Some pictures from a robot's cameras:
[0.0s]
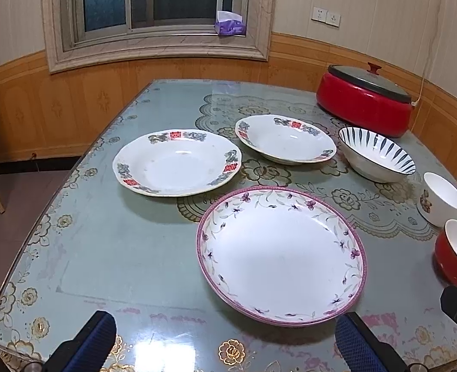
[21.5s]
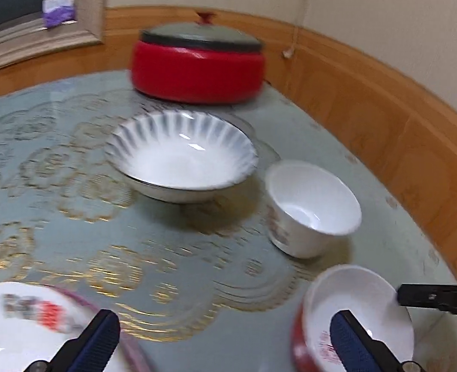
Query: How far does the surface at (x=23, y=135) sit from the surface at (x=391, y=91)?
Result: 1.310 metres.
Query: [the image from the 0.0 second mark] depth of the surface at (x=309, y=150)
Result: 0.513 metres.
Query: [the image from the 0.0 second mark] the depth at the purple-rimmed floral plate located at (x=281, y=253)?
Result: 0.312 metres.
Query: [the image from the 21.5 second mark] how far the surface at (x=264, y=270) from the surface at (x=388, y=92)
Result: 1.142 metres.
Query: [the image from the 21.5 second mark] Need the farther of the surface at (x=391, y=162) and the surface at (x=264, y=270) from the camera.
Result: The surface at (x=391, y=162).
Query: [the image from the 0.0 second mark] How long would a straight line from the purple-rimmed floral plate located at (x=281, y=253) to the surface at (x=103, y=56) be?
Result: 1.612 metres.
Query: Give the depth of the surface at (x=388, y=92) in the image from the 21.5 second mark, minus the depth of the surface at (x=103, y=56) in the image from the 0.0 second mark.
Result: -0.362 metres.
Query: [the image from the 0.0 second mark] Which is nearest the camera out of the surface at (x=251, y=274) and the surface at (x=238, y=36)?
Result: The surface at (x=251, y=274).
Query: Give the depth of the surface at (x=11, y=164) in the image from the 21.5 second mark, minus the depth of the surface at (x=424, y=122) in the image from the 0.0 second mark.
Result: -1.084 metres.
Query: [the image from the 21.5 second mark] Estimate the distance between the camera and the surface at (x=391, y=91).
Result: 0.979 metres.
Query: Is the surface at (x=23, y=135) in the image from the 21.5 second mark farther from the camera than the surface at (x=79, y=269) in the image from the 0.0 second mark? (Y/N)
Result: Y.
